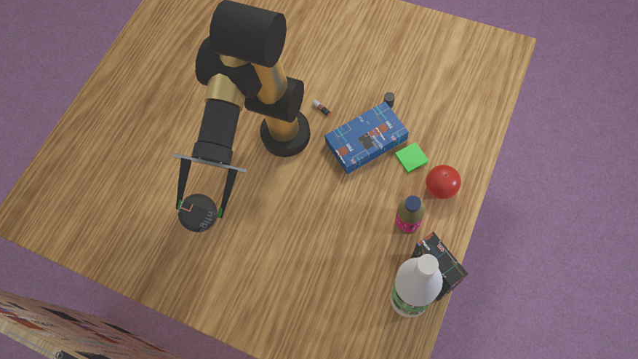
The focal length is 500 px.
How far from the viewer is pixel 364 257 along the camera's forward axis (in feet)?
3.41

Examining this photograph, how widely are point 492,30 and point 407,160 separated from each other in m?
0.42

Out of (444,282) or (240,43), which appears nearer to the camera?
(240,43)

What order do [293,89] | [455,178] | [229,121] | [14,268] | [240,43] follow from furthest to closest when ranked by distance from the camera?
[14,268] > [455,178] > [293,89] > [229,121] > [240,43]

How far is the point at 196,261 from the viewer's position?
41.86 inches

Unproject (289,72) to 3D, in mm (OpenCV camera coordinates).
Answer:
(-74, -264, 1231)

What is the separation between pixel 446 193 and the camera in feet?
3.37

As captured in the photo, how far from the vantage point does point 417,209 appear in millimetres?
945

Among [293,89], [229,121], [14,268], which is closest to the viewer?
[229,121]

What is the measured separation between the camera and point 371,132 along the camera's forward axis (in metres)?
1.11

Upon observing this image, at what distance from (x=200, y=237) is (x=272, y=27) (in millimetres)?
518

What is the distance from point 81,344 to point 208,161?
506 mm

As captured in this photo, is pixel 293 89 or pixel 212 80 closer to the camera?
pixel 212 80

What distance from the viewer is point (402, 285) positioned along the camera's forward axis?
81.3 cm

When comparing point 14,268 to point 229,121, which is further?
point 14,268

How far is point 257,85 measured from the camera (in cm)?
87.5

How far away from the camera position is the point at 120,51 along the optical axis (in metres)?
1.30

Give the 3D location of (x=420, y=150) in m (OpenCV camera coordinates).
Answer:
(0.227, -0.065, 1.113)

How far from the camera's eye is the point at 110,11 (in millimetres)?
2289

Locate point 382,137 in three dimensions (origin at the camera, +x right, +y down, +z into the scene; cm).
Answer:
(14.0, -9.2, 110.0)

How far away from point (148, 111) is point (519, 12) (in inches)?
64.86

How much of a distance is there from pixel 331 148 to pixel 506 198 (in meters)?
0.96

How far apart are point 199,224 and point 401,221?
413 mm
